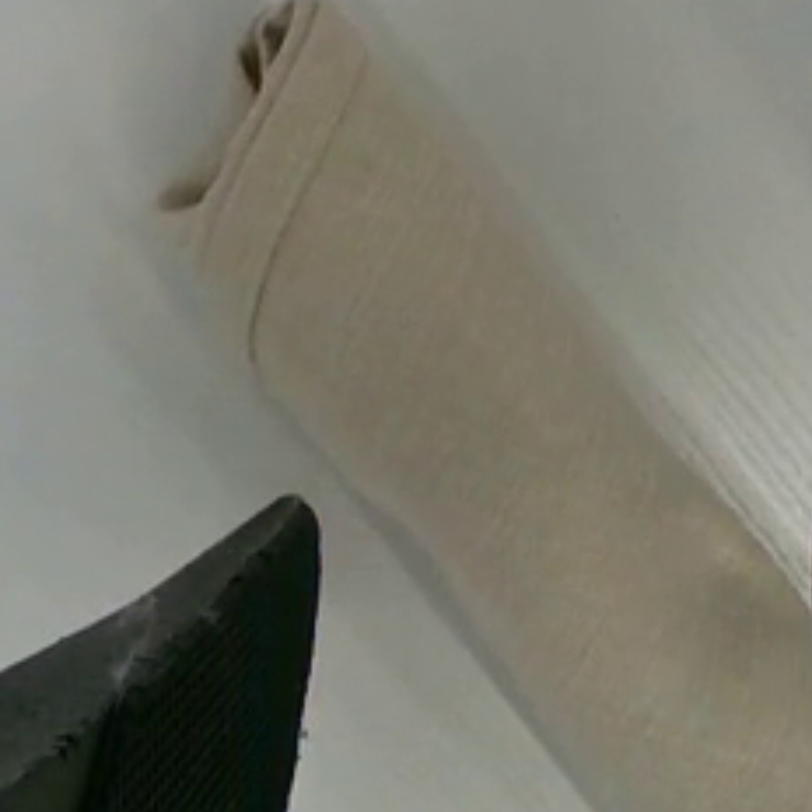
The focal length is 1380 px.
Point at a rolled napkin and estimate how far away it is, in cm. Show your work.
Location: (481, 393)
Edges: (483, 662), (707, 483)
Apparent span = √((707 − 483)² + (662 − 483)²) = 287 px
Actual span ≈ 5.4 cm
Depth = focal length × actual span / apparent span = 1380 × 5.4 / 287 = 26.0 cm
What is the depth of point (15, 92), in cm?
24.4
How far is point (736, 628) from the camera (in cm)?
26.2
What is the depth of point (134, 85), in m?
0.247
